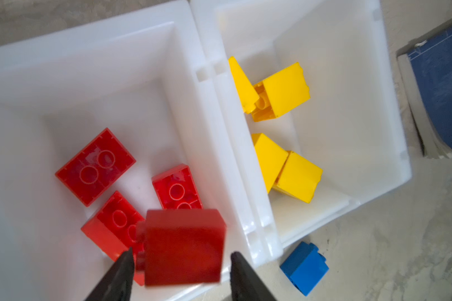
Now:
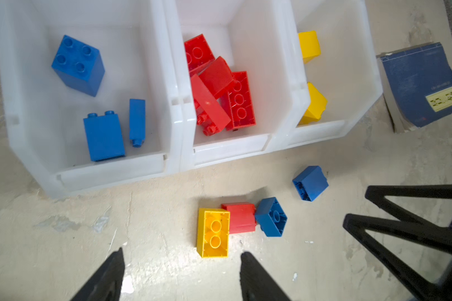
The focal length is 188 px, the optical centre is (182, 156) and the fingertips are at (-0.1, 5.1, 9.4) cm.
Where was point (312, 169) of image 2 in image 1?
[306, 255]
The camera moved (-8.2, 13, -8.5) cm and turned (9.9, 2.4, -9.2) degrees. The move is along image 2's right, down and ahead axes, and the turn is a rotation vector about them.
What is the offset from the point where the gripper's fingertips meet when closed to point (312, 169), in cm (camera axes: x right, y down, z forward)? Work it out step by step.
Same point in image 1: (306, 255)
Lens distortion: small
Without the rotation = (306, 255) rotated by (-9.9, -2.4, 9.2) degrees = (288, 318)
Disparity in y = 318 - 169 = 149 px
Pixels from centre = 318 - 156 = 162 px
Depth = (focal length * move down - pixels from centre * move ahead) / disparity = (188 * 13 - 162 * (-8.5)) / 149 = (2444 - (-1377)) / 149 = 3821 / 149 = 25.6 cm
Right of the camera = (x - centre x) * depth / focal length = (312 - 182) * 25.6 / 188 = 17.7 cm
Down from the camera = (y - centre y) * depth / focal length = (169 - 156) * 25.6 / 188 = 1.8 cm
Offset = (right, down, depth) - fingertips = (17.7, 1.8, 25.6) - (-0.1, 5.1, 9.4) = (17.8, -3.3, 16.2) cm
Is that point where the fingertips would close? no
